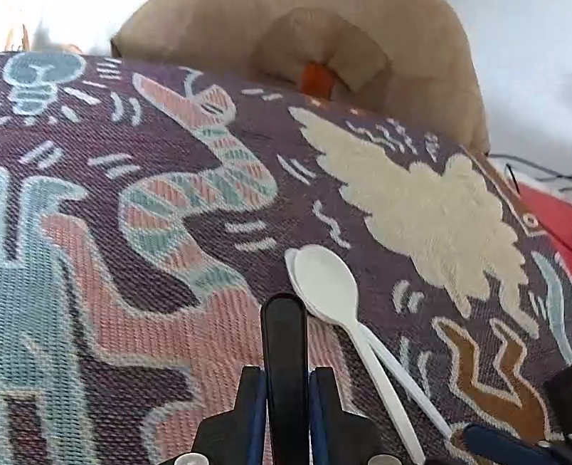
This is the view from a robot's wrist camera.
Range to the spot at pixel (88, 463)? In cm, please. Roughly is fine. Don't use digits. sixteen centimetres
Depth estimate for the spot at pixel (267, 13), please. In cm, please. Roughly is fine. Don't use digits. fifty-seven centimetres
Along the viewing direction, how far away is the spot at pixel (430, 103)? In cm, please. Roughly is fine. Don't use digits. sixty-two centimetres
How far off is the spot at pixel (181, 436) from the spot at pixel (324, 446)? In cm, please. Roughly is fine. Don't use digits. thirteen centimetres
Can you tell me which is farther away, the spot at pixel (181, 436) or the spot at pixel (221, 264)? the spot at pixel (221, 264)
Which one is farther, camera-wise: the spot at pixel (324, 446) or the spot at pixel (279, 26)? the spot at pixel (279, 26)
